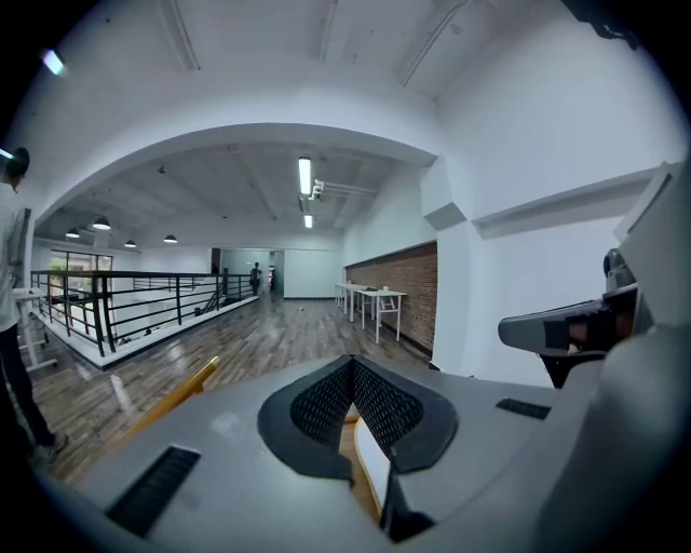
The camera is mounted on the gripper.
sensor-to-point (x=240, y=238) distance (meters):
5.20
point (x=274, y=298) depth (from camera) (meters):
5.75
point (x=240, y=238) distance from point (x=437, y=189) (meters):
6.16
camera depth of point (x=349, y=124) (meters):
1.02
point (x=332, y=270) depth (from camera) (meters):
6.18
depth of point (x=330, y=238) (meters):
6.15
